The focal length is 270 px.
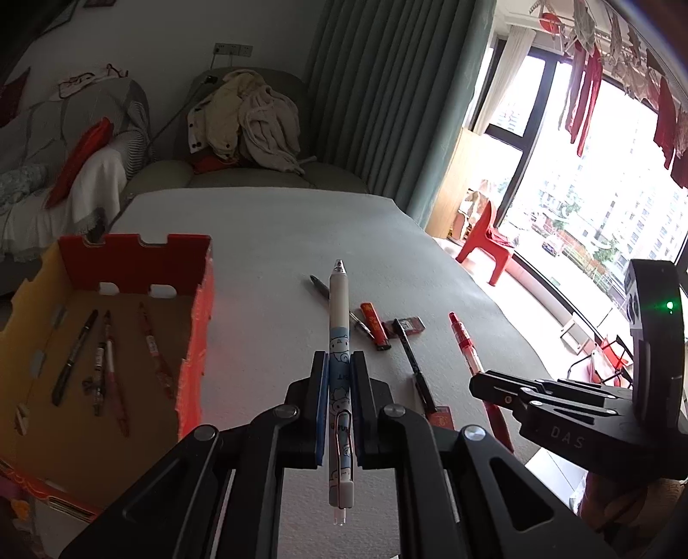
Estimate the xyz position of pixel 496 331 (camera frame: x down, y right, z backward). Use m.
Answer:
(0.068, 0.285, -0.408)

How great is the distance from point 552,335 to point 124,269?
7.454ft

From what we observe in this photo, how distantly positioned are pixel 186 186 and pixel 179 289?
74.5 centimetres

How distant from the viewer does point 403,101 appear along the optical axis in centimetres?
79.0

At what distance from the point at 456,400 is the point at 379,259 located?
28.8 cm

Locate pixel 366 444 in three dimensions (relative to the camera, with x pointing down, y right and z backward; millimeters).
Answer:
(43, 8, -66)

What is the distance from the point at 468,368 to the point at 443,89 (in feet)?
2.882

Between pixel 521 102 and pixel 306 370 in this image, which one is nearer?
pixel 306 370

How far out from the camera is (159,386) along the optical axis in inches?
7.96

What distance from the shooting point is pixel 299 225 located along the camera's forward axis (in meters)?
0.507

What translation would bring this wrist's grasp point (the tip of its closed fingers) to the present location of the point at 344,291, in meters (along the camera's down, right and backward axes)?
(-0.036, 0.004, -0.011)

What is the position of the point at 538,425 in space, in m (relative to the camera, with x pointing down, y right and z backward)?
(0.062, 0.095, -0.086)

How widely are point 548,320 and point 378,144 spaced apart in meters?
1.848

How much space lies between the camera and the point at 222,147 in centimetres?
93.5

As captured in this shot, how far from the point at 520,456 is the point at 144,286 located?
1.708 feet

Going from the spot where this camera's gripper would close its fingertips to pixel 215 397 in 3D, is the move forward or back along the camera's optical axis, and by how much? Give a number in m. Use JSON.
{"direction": "forward", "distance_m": 0.089}

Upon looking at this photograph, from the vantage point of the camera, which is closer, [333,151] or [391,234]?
[391,234]

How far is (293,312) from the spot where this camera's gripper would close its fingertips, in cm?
20.8

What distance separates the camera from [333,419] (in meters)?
0.104

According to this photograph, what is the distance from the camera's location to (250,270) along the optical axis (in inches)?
14.66

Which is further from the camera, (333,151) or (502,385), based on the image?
(333,151)

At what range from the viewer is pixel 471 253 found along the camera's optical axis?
196.5cm

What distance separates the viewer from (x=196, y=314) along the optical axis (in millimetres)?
191

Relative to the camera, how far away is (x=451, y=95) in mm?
632

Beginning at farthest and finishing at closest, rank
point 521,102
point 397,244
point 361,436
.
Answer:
point 521,102, point 397,244, point 361,436

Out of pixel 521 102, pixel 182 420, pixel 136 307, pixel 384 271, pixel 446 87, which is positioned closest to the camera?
pixel 182 420

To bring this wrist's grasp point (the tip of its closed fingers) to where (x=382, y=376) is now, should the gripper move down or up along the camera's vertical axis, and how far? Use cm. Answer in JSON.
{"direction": "down", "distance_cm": 6.0}
